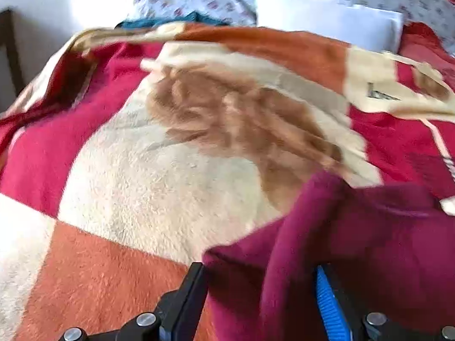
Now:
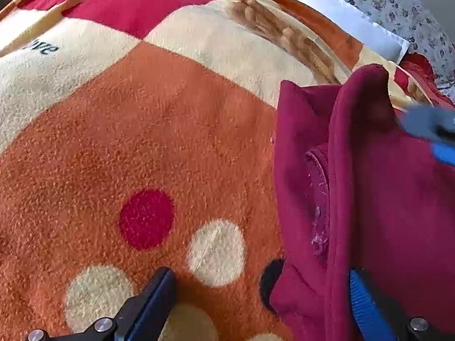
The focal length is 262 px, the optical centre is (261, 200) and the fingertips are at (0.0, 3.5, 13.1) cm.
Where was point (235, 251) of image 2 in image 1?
out of view
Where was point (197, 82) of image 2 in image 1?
[118, 271]
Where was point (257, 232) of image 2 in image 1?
out of view
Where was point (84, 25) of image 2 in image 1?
[10, 208]
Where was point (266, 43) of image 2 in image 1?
[189, 157]
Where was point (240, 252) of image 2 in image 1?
out of view
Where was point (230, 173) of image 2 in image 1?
out of view
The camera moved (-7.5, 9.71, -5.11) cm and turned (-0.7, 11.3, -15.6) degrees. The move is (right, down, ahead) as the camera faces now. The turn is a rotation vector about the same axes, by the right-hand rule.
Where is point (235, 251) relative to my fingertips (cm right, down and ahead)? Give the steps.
Same point in image 1: out of view, so can't triangulate
Depth: about 13.6 cm
Right of the camera = (x - centre x) * depth / focal length = (235 - 261) * 13.6 / 262 = -1.3 cm
Down from the camera = (y - centre y) * depth / focal length = (251 - 200) * 13.6 / 262 = 2.6 cm
From the fingertips = (right, down, depth) - fingertips = (-1.3, 2.6, 13.6) - (0.0, 3.5, 13.1) = (-1.3, -0.9, 0.5) cm
Between the fingers? maybe
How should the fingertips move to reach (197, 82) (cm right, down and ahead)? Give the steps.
Same point in image 1: (118, 271)
Lens distortion: too large to triangulate
Depth: about 16.8 cm
Right of the camera: about -4.5 cm
Down from the camera: about -8.3 cm
From the fingertips = (right, down, depth) - fingertips = (-4.5, -8.3, 16.8) - (0.0, 3.5, 13.1) = (-4.5, -11.8, 3.7) cm
Between the fingers? no
